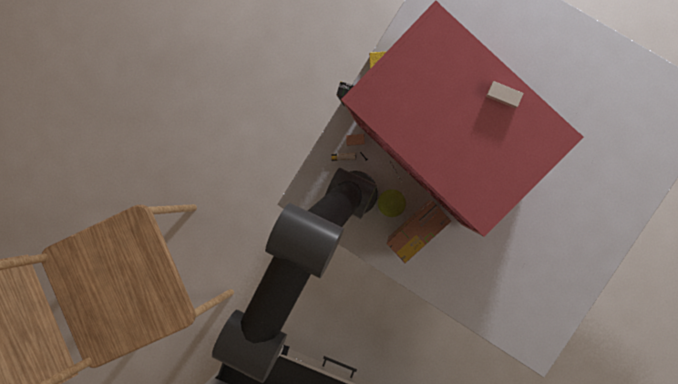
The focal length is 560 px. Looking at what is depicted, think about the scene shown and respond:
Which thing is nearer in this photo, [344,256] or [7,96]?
[344,256]

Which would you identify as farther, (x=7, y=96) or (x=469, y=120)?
(x=7, y=96)

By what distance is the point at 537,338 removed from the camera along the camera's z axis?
1.55 m

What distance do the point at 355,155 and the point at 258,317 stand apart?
71.5 centimetres

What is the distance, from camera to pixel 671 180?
1509 millimetres

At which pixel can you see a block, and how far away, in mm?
(504, 94), 1127 mm

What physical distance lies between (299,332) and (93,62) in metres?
1.42

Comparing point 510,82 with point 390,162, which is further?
point 390,162

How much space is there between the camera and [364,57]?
2.23m

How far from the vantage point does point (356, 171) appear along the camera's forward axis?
1.57 metres

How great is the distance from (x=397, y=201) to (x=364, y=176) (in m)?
0.12

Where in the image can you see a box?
(417, 231)

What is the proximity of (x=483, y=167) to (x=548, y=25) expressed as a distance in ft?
2.08

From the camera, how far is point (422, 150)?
1168 mm

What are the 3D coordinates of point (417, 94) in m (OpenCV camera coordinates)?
(0.165, -0.205, 1.169)

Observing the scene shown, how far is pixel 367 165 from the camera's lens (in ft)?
5.25

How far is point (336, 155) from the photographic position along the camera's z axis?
5.215 feet

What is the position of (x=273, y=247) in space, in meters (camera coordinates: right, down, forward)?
(-0.110, 0.094, 0.941)

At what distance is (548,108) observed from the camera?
1.14m
